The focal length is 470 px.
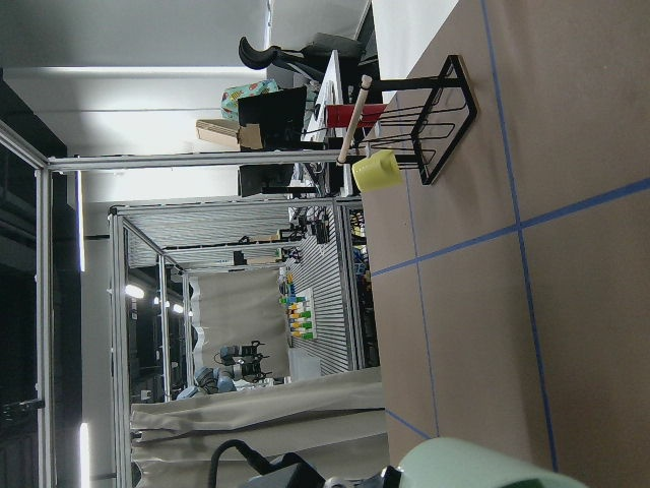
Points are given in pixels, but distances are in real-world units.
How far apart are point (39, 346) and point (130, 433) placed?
70.6 centimetres

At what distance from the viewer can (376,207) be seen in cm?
133.4

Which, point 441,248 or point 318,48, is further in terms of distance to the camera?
point 318,48

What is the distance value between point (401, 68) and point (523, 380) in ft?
3.11

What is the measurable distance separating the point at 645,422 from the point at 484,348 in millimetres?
315

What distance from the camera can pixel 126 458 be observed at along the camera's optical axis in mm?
1732

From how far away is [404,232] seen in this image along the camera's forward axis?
43.94 inches

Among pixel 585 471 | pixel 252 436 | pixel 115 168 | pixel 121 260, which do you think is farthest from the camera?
pixel 121 260

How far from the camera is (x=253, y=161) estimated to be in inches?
56.71

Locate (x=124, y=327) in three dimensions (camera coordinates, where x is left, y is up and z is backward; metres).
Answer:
(0.789, -0.336, -1.841)

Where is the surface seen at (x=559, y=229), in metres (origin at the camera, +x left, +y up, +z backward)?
(-0.288, 0.016, -0.576)

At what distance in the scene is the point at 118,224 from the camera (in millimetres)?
1965

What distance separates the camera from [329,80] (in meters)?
2.36

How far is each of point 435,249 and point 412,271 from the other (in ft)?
0.47

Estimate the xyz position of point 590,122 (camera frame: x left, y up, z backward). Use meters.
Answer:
(-0.291, 0.131, -0.512)

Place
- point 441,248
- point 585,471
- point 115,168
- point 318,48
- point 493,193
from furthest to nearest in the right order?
point 318,48 > point 115,168 > point 441,248 > point 493,193 > point 585,471

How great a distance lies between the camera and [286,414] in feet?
5.79

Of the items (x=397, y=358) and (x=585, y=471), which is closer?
(x=585, y=471)

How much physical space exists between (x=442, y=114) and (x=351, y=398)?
1.27m

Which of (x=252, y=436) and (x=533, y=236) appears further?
(x=252, y=436)

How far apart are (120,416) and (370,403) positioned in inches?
37.37

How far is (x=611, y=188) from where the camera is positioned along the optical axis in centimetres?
49.1

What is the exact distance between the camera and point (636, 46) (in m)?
0.45
